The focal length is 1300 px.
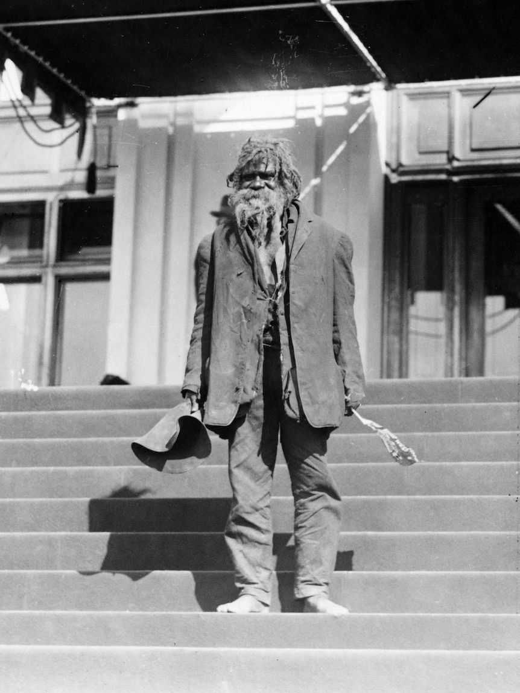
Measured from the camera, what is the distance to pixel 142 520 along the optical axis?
6.60 meters

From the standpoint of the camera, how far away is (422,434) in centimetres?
734

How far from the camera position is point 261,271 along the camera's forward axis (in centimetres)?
562

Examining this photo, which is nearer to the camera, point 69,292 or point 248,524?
point 248,524

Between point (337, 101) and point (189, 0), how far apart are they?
1872 millimetres

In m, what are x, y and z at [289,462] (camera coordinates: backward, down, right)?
(-5.51, 0.50, 0.13)

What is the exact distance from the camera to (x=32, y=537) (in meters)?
6.37

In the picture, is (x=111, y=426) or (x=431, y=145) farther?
(x=431, y=145)

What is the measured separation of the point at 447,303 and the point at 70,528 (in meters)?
5.74

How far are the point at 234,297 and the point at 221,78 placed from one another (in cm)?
657

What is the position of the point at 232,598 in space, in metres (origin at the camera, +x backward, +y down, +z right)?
(-5.68, 1.10, -0.12)

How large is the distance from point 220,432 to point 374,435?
2072 millimetres

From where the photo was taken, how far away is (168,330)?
38.3ft

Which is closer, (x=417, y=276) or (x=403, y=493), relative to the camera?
(x=403, y=493)

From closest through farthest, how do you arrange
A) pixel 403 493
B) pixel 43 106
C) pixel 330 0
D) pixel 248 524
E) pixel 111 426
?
pixel 248 524
pixel 403 493
pixel 111 426
pixel 330 0
pixel 43 106

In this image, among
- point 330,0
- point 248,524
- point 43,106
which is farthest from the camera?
point 43,106

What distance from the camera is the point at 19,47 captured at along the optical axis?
11.7m

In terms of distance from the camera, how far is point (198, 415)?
18.0 feet

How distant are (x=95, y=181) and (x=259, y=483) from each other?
7393 millimetres

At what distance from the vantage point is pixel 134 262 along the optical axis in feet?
38.9

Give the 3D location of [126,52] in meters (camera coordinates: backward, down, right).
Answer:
(-11.41, -2.59, -1.17)

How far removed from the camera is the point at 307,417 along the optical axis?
5.38m

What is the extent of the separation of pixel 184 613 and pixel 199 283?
1.44 metres
